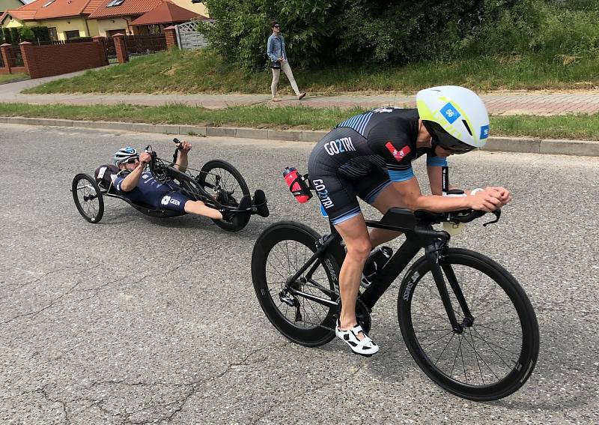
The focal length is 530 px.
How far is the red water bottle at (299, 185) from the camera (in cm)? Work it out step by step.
Opposite edges: (288, 167), (306, 202)
Actual size: about 23.8 cm
Size in pixels = sqrt((306 - 288)^2 + (202 - 167)^2) = 39 px
Distance = focal length * actual size / size in pixels = 530 * 23.8 / 39 = 323.4 cm
